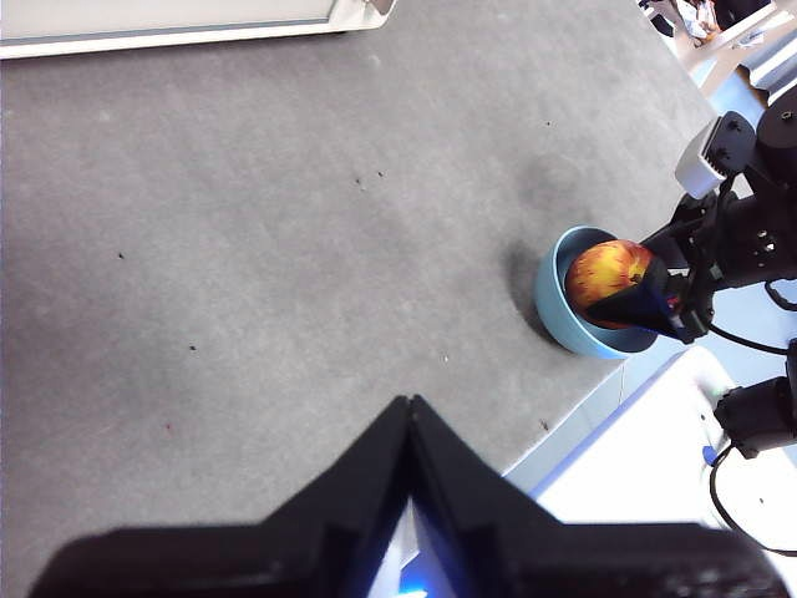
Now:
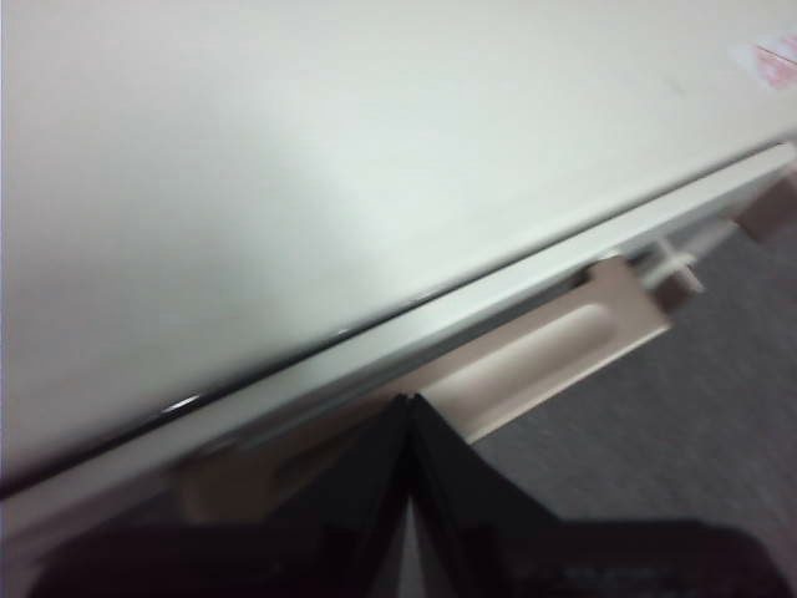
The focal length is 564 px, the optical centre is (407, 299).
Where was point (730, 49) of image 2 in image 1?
out of view
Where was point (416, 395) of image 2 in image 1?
on the gripper
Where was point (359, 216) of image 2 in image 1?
out of view
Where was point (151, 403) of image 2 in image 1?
out of view
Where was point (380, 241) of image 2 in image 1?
out of view
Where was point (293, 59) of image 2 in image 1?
out of view
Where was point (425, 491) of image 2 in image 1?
on the gripper
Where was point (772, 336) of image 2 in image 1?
[458, 95]
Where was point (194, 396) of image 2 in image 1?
out of view
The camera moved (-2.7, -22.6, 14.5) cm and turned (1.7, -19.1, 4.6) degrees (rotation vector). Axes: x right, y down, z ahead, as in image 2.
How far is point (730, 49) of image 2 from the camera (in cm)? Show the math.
Same point in image 1: out of view, so can't triangulate
Depth ≈ 19.7 cm
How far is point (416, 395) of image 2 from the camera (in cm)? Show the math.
Same point in image 1: it moves with the camera, so can't triangulate
Depth ≈ 12.9 cm
